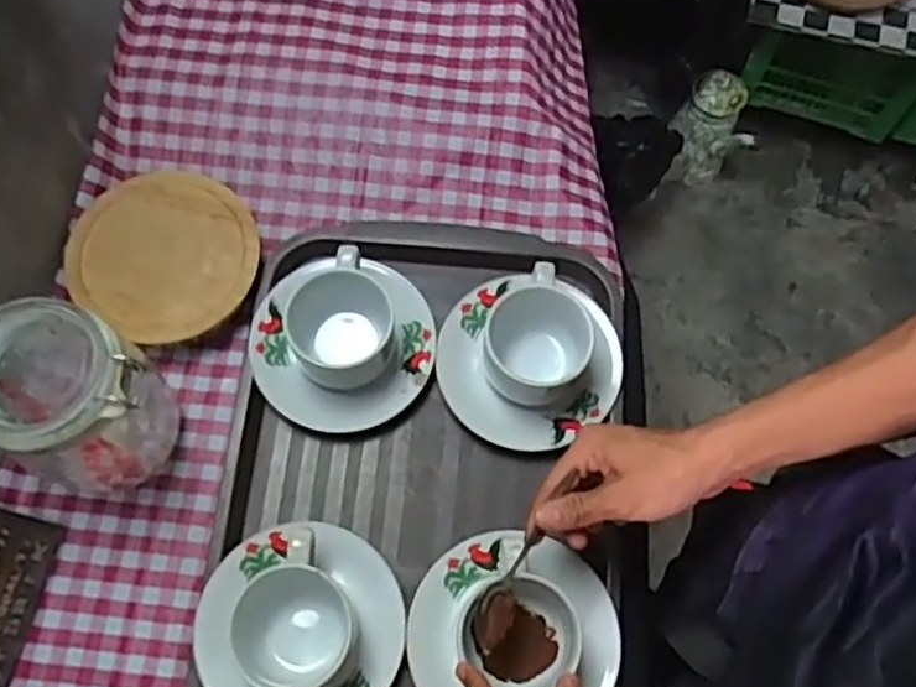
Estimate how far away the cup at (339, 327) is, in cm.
63.7
